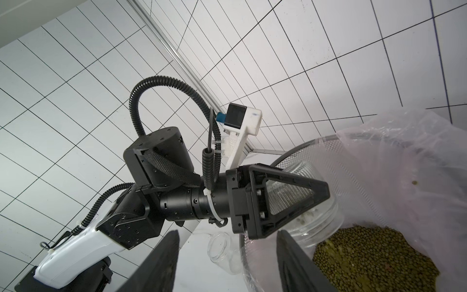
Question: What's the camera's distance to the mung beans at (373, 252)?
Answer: 29.3cm

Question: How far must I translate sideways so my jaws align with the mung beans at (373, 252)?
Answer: right by 26.3cm

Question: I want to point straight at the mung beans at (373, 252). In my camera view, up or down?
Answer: down

